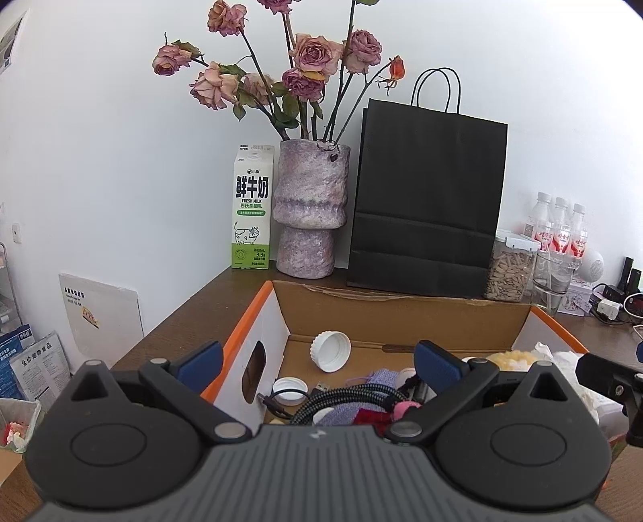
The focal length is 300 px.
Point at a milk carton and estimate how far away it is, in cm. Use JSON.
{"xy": [255, 160], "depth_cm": 51.1}
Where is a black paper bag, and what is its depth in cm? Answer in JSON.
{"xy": [432, 169], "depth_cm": 46.1}
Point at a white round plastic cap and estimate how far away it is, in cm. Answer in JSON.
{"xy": [331, 347], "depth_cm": 29.0}
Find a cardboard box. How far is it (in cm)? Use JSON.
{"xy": [275, 332], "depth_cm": 29.7}
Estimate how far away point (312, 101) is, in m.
0.41
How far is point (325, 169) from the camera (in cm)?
47.4
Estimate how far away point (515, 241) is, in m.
0.46
